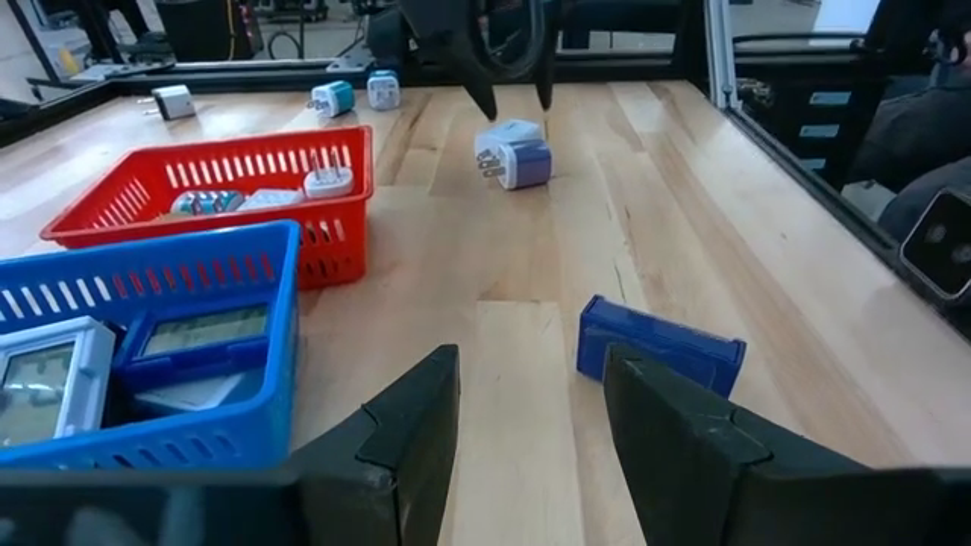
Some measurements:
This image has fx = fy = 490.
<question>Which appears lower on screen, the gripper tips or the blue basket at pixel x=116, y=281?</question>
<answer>In the photo, the gripper tips appear lower than the blue basket at pixel x=116, y=281.</answer>
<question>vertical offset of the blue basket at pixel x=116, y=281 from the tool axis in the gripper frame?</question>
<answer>Move 2.0 cm down.</answer>
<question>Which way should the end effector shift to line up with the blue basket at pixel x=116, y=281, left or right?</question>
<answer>Confirmed: left.</answer>
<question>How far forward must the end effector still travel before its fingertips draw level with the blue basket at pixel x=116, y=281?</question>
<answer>That'd be 10.6 cm.</answer>
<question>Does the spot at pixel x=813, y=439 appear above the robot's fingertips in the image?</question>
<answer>No.</answer>
